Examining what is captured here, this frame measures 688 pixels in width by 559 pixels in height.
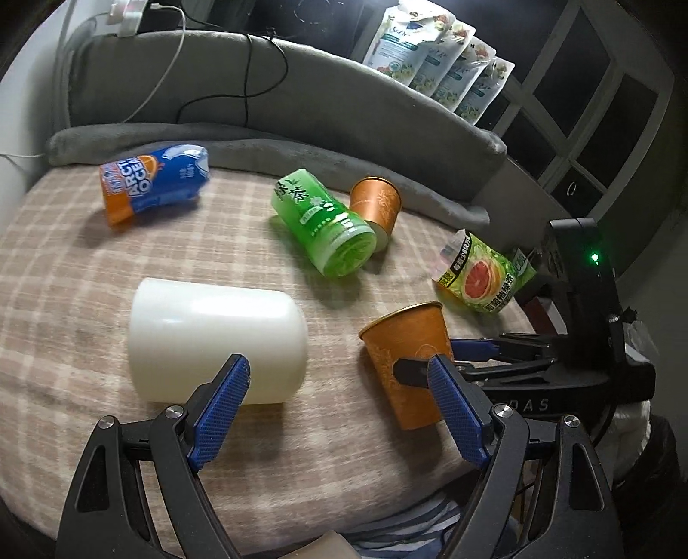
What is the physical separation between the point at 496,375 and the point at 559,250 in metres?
0.07

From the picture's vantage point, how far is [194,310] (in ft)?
0.37

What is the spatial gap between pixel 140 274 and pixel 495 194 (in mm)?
657

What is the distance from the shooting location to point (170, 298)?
0.11m

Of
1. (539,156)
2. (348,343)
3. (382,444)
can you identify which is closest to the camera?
(382,444)

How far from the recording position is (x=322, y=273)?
244 mm

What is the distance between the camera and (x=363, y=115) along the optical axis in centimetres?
34.3

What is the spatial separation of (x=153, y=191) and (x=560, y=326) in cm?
106.0

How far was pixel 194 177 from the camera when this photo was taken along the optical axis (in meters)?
0.23

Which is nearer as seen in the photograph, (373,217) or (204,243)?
(204,243)

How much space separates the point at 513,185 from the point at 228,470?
0.70 meters

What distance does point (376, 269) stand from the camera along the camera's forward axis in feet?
1.00

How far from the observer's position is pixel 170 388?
0.348 ft

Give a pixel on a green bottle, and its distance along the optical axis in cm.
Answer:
(323, 221), 23.2 cm

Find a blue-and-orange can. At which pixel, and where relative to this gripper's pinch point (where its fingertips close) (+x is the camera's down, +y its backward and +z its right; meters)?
(153, 186), offset (-0.130, -0.064, -0.178)

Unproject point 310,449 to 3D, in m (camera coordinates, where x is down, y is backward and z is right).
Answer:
(0.110, -0.154, -0.019)

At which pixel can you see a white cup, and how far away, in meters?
(214, 339), 0.114 meters

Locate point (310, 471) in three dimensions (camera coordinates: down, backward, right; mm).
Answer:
(123, -143, -19)

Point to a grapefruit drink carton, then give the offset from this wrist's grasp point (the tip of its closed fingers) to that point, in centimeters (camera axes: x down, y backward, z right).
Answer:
(483, 275), offset (-4.7, -14.8, 16.9)

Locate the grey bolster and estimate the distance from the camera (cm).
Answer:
(300, 150), 34.3 cm

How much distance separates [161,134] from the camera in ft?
0.85

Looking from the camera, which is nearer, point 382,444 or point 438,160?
point 382,444
